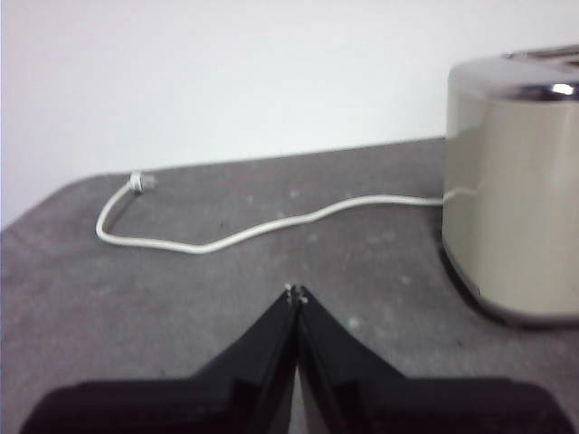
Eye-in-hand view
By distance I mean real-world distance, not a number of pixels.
Query: how far apart the point at <280, 22> and the point at <511, 362>
Result: ~62 cm.
Query: Which is nearest the camera out of the point at <511, 362> and the point at <165, 201>?
Result: The point at <511, 362>.
Query: I want to know how far the point at <31, 162> is from the camera.
Result: ~78 cm.
Query: So how far away from us is the point at <426, 147> in this picture?
Result: ~72 cm.
